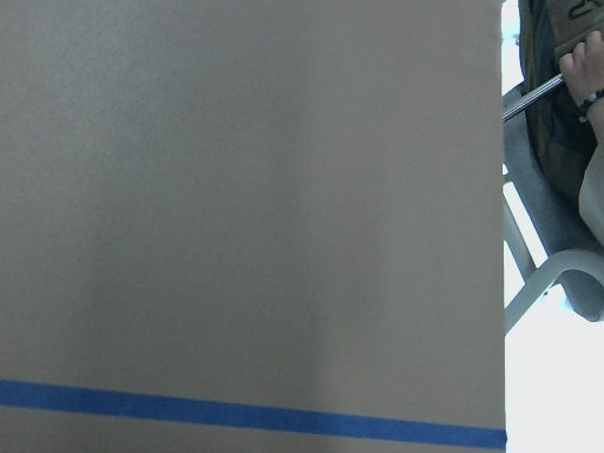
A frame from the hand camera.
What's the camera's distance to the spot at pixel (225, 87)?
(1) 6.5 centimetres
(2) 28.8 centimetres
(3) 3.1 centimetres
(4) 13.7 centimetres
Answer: 2
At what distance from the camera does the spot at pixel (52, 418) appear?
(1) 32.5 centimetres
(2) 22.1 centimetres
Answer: 2
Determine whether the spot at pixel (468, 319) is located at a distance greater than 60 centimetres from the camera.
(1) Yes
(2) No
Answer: 2
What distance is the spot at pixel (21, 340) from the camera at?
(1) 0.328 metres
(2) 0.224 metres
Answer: 2
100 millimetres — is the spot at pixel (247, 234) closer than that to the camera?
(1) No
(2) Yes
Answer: 1
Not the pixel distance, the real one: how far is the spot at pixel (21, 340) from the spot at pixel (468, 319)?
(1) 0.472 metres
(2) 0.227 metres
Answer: 2
